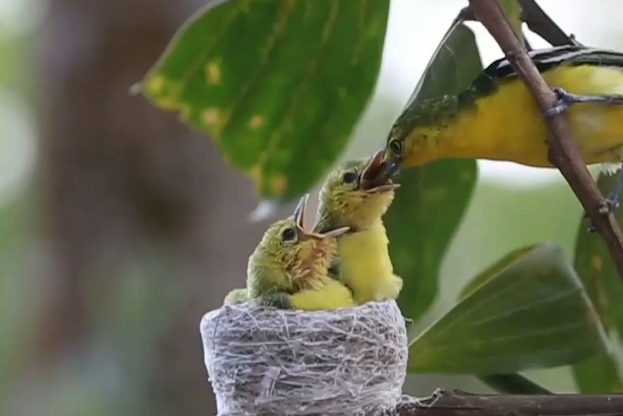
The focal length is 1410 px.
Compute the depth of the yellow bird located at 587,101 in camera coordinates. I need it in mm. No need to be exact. 427 millimetres
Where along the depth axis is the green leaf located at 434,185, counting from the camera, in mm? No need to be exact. 492 millimetres
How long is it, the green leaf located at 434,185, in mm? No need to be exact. 102 millimetres
